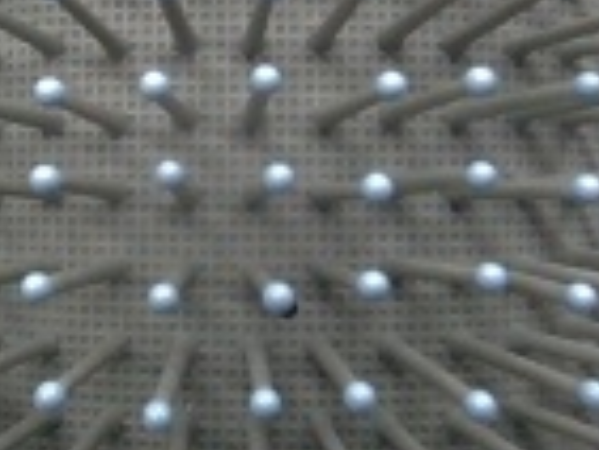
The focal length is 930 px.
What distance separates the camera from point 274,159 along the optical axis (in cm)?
8.2

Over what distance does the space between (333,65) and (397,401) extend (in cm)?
3.0

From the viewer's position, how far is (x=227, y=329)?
0.083 meters

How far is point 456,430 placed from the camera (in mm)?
82

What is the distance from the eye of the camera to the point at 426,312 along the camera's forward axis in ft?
0.277

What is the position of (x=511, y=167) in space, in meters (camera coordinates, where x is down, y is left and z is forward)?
(-0.005, -0.019, 0.085)

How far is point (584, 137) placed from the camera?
8.6cm

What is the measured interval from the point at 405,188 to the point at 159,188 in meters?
0.021

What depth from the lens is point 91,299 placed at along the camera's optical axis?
3.16 inches

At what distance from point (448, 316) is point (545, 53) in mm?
25

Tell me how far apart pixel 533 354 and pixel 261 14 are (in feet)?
0.123

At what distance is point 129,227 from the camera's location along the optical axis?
0.080m

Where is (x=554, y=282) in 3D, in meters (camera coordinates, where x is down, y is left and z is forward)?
(0.005, -0.021, 0.080)

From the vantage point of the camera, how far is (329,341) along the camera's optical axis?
3.29 inches

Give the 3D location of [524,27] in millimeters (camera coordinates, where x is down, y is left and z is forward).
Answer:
(-18, -20, 84)

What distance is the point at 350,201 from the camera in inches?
3.29

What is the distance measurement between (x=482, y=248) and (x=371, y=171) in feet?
0.039
